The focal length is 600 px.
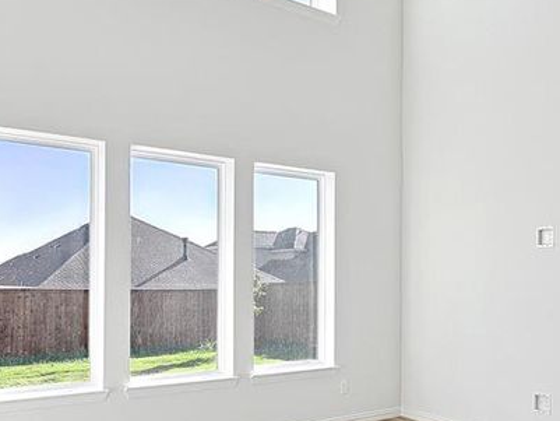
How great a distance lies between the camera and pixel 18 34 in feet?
12.6

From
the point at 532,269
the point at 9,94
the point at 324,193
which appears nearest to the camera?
the point at 9,94

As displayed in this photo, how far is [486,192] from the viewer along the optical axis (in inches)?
193

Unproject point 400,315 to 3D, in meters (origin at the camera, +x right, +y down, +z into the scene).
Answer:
(1.12, 0.98, 5.49)

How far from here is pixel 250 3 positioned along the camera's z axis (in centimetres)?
486

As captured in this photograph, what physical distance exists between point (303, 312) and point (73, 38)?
269 centimetres

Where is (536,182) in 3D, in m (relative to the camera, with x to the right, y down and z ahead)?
(1.93, -0.19, 4.54)

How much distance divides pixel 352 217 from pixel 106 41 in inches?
94.9

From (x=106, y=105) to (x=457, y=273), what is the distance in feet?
10.0

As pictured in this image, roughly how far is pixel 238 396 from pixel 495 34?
11.5 feet

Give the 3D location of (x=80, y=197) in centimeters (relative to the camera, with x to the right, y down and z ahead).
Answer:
(-133, -7, 407)

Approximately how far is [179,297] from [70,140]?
1.31 m

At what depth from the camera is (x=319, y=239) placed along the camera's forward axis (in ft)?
17.2

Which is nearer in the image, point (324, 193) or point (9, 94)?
point (9, 94)

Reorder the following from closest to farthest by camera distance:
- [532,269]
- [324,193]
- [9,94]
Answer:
[9,94] → [532,269] → [324,193]

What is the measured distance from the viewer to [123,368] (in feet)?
13.1

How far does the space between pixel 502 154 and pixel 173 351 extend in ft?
9.72

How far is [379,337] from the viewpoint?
5332 mm

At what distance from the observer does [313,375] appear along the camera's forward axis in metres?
4.91

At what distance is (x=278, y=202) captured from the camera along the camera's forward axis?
5030 millimetres

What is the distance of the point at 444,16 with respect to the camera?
5.43 metres

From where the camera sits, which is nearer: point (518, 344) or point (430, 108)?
point (518, 344)

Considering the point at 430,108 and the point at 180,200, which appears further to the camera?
the point at 430,108
